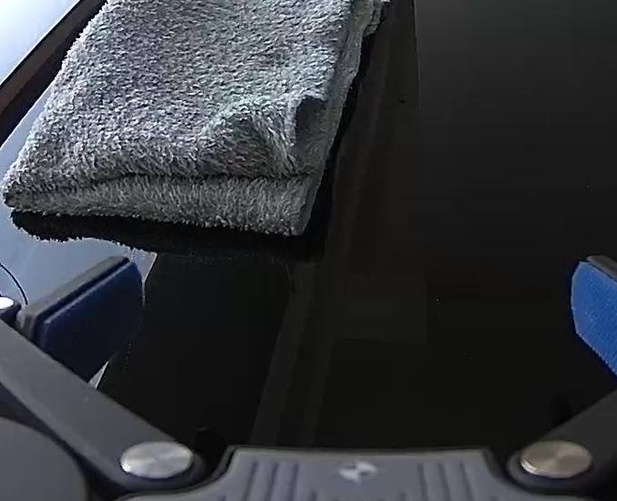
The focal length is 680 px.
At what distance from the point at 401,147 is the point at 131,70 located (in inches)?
5.07

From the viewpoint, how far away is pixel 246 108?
25.4cm

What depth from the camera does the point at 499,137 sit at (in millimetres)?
255

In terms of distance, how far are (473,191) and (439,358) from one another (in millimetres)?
72

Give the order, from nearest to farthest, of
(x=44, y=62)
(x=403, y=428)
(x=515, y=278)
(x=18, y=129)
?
(x=403, y=428), (x=515, y=278), (x=18, y=129), (x=44, y=62)

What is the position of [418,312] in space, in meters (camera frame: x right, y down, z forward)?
(0.033, 0.019, 0.205)

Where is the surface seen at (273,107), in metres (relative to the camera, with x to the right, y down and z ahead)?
(-0.013, -0.053, 0.250)

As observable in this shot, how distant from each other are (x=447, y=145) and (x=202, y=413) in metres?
0.14

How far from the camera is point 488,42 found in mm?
302

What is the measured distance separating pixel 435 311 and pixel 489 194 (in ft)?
0.18

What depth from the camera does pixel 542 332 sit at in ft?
0.63

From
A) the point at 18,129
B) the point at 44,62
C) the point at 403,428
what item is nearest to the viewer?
the point at 403,428

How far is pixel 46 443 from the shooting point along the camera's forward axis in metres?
0.06

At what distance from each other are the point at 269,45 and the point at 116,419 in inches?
9.99

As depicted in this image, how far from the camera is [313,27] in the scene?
303 millimetres

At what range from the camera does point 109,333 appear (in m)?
0.12

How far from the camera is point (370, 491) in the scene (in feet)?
0.19

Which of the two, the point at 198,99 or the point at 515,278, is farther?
the point at 198,99

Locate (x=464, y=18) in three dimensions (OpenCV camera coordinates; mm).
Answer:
(79, -117, 322)

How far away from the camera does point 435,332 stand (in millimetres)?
199

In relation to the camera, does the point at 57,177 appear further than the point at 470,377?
Yes

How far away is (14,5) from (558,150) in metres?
0.38

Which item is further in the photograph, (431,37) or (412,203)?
(431,37)
